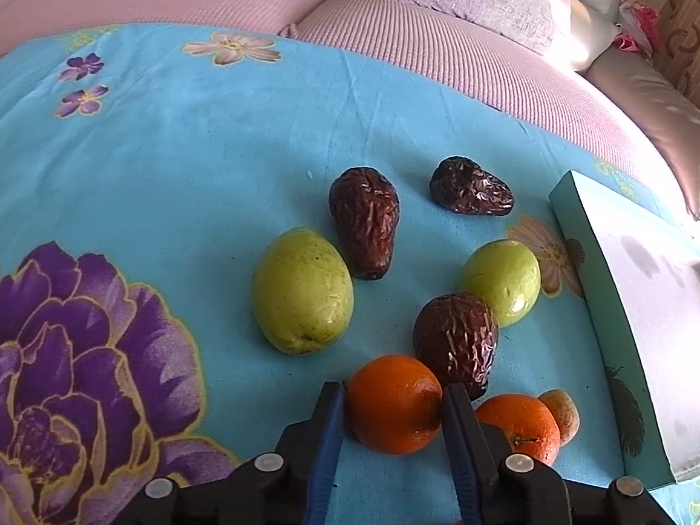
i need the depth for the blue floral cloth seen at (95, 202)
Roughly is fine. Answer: In camera coordinates, the blue floral cloth seen at (95, 202) has a depth of 13 centimeters.
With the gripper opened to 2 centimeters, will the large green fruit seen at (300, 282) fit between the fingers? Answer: No
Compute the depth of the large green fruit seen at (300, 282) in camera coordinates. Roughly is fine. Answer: The picture puts the large green fruit seen at (300, 282) at a depth of 12 centimeters.
